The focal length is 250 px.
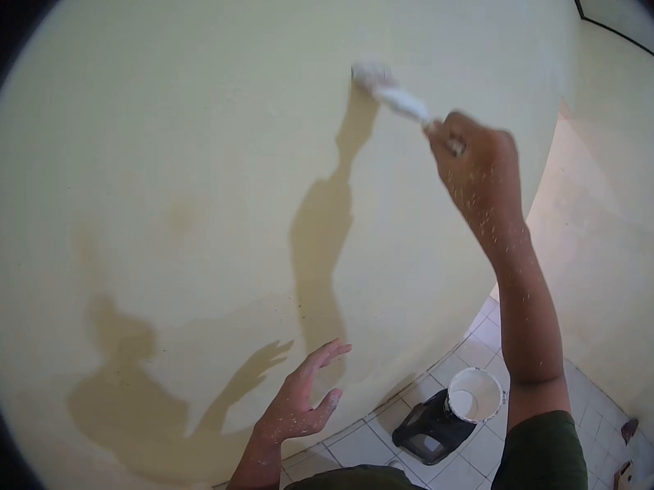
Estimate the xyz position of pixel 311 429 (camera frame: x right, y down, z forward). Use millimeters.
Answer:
(-24, 230, 252)

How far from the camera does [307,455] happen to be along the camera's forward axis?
1.047 meters

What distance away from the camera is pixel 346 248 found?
40.9 centimetres

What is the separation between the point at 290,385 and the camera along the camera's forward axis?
287 mm

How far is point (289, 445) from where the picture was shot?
99.9 cm

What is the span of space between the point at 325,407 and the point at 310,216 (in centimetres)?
25.3

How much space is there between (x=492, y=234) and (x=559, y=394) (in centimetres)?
24.7

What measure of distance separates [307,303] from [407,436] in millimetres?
1205

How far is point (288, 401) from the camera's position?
276mm

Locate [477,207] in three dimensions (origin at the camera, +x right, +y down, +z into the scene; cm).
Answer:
(12.4, -3.2, 18.0)

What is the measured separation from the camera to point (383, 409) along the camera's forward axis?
1.323m

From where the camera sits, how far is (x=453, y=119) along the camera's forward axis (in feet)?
0.579

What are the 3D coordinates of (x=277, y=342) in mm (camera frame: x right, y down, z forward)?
(-95, 184, 445)

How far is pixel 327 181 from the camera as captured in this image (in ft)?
1.033

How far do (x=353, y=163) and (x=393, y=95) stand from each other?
111 millimetres

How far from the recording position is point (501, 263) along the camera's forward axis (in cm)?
18.5

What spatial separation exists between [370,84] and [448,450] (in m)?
1.507

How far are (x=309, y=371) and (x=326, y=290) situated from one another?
6.64 inches
